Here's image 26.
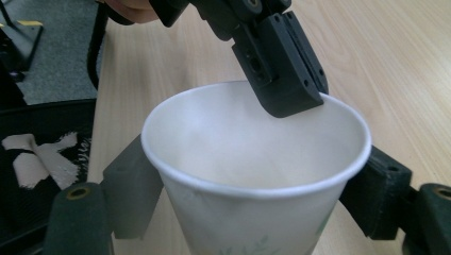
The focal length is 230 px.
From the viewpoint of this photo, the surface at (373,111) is 0.218 metres away.
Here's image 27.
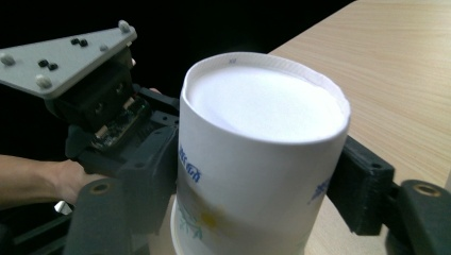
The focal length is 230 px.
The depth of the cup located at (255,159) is 0.058 metres.
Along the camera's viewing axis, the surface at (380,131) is 0.256 metres out.
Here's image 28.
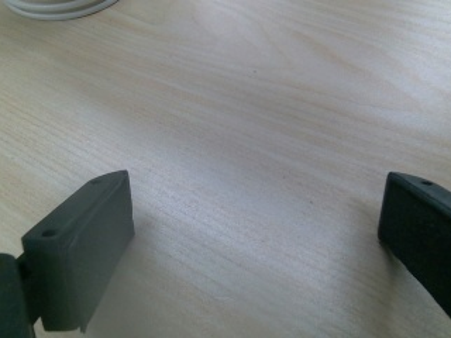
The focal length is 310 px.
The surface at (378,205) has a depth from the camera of 0.106 metres.
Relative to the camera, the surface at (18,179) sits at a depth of 0.112 metres.
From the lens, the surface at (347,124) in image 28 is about 0.122 metres away.
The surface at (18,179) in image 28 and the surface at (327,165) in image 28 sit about 0.114 metres from each other.
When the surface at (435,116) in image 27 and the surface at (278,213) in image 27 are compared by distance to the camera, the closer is the surface at (278,213) in image 27.
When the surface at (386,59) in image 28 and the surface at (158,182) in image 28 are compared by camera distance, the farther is the surface at (386,59) in image 28.
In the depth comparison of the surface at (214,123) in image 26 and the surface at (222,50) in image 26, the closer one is the surface at (214,123) in image 26.
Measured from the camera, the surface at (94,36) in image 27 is 0.128 metres away.
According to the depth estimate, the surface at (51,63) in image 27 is 0.114 metres from the camera.
